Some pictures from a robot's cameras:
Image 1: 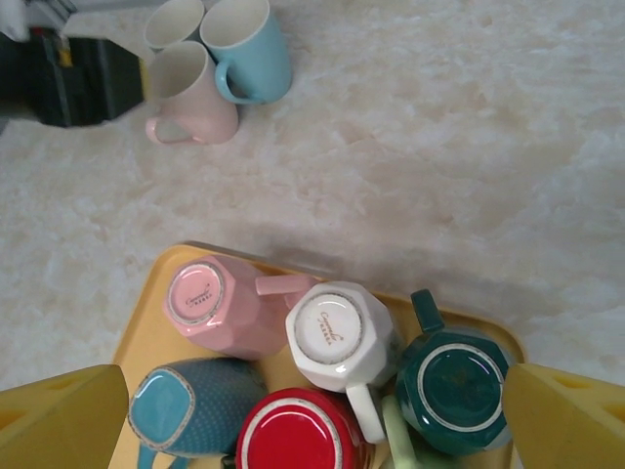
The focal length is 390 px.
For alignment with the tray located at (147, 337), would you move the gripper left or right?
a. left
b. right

a. left

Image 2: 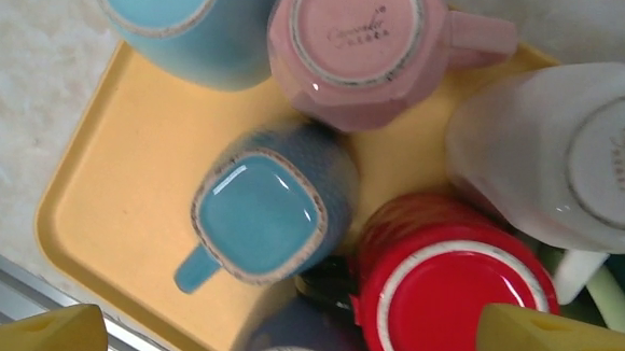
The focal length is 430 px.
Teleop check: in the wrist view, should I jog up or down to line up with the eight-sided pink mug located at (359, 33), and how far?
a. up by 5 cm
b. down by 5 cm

a. up by 5 cm

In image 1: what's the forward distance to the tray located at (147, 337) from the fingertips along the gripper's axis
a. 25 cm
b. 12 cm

a. 25 cm

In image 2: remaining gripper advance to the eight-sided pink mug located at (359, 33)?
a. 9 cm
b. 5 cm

a. 9 cm

